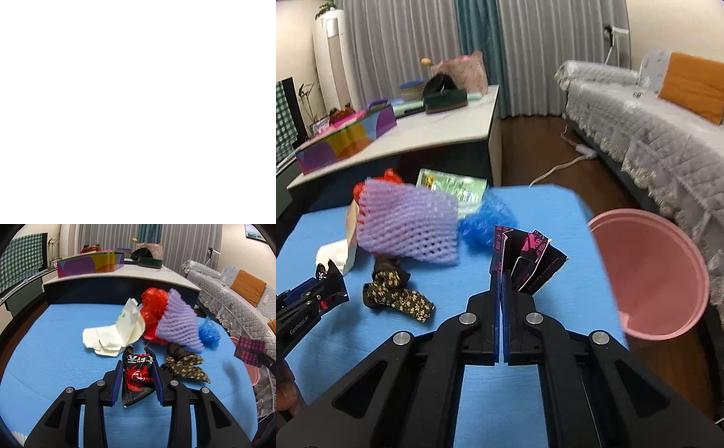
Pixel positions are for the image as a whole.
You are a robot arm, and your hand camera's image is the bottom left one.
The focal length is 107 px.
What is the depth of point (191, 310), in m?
0.189
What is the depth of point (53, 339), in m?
0.199
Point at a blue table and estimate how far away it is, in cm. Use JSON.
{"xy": [52, 358], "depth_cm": 16.3}
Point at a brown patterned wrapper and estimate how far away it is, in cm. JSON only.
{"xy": [184, 365], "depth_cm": 14.9}
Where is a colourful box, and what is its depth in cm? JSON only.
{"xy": [89, 264], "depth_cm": 26.3}
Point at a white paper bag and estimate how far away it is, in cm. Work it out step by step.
Pixel: (112, 336)
Edges: (92, 348), (141, 314)
Size in pixels = √((141 - 92)² + (348 - 314)²) = 60 px
Actual size ≈ 11.0 cm
Depth = focal length × actual size / size in pixels = 107 × 11.0 / 60 = 19.6 cm
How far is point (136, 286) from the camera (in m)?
0.288
